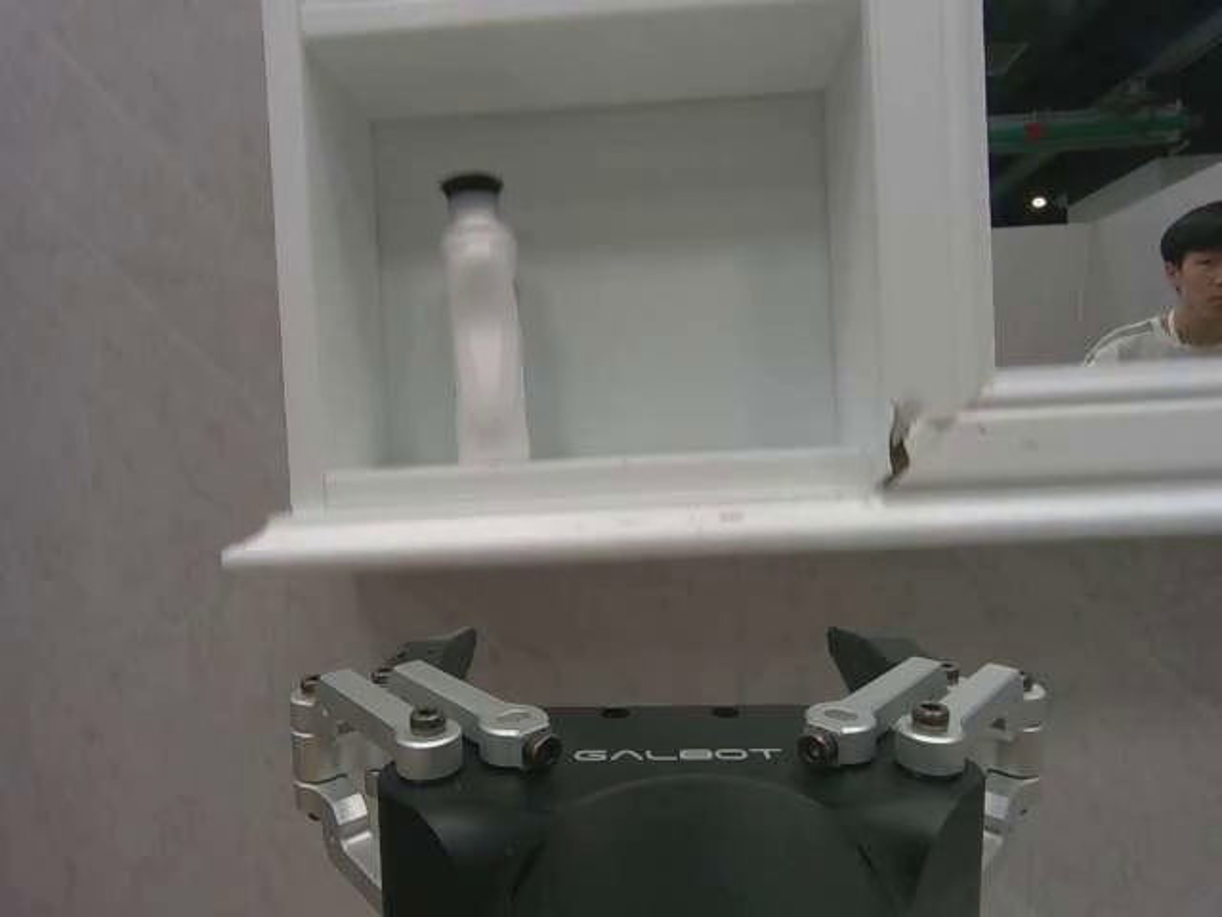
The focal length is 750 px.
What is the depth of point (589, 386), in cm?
45.1
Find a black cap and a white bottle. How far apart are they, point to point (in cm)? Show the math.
Black cap: pixel (461, 182), depth ≈ 38.6 cm
White bottle: pixel (478, 243), depth ≈ 37.6 cm
Gap across the image ≈ 3.7 cm
Depth gap = 38.6 − 37.6 = 1.0 cm
Distance = √(gap across the image² + depth gap²) = √(3.7² + 1.0²) = 3.8 cm
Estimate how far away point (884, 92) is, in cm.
32.6
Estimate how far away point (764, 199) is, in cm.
44.4
